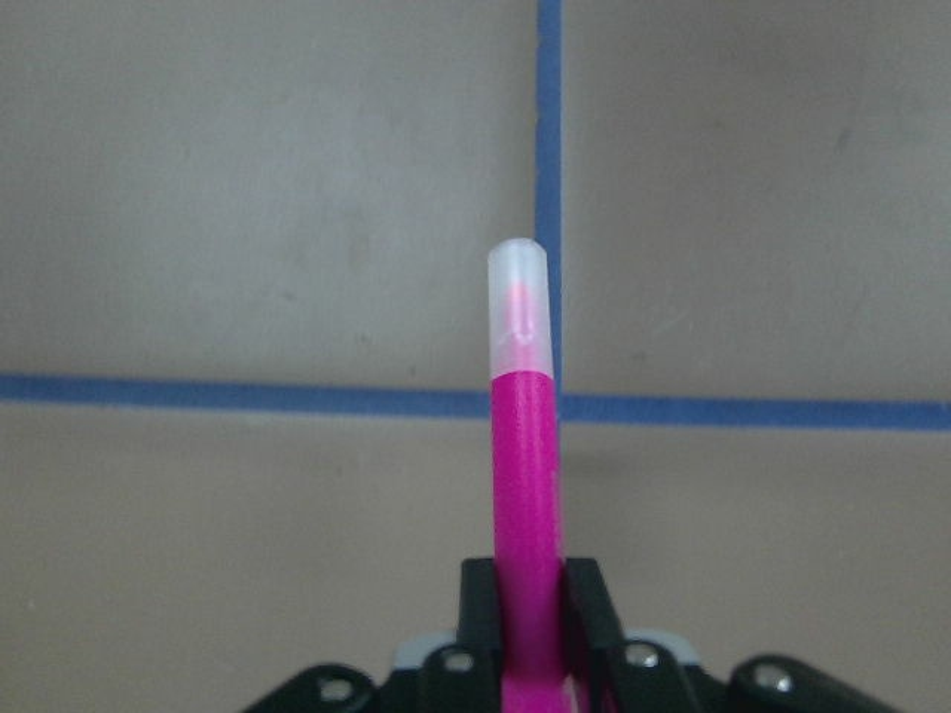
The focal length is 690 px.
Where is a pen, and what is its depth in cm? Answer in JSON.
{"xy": [520, 327], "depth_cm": 17.2}
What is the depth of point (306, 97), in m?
0.273
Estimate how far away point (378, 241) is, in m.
0.254
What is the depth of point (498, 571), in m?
0.150
